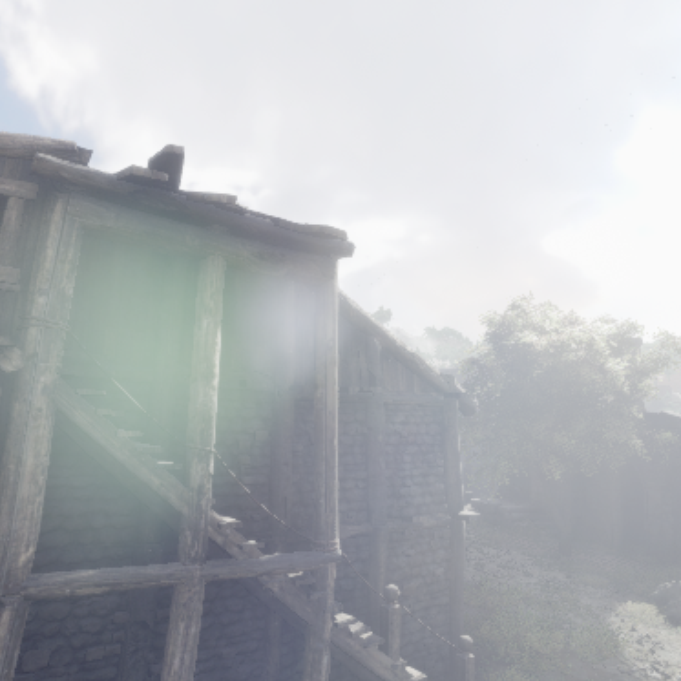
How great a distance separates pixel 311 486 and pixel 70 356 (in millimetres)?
5401

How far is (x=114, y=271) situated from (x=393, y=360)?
6.64 meters

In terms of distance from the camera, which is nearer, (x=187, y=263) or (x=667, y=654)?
(x=187, y=263)

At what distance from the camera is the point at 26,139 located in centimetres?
839

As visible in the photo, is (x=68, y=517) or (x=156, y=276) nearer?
(x=68, y=517)

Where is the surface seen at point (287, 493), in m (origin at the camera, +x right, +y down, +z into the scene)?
(-1.02, 3.08, 12.28)

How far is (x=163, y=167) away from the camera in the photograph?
858 cm

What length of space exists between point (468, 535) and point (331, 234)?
21.8 m

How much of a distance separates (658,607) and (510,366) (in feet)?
31.7

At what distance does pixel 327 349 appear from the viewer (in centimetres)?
1064

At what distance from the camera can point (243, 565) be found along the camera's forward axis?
9361mm

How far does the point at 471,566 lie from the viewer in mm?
22120

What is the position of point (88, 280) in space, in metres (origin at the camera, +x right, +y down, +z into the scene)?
(-4.40, -1.10, 10.66)

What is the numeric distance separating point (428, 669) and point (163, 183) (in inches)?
473

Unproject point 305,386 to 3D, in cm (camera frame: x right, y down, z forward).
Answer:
(-67, 92, 1240)

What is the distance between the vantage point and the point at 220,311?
9609 mm

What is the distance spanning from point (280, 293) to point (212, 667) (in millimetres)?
7138

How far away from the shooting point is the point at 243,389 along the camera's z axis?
1202 cm

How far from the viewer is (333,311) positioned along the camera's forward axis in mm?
10764

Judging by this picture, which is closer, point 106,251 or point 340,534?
point 106,251

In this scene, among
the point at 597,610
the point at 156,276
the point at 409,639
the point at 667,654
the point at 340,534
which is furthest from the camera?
the point at 597,610

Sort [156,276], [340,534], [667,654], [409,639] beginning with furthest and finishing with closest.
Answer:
[667,654]
[409,639]
[340,534]
[156,276]

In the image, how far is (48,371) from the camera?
26.8 ft
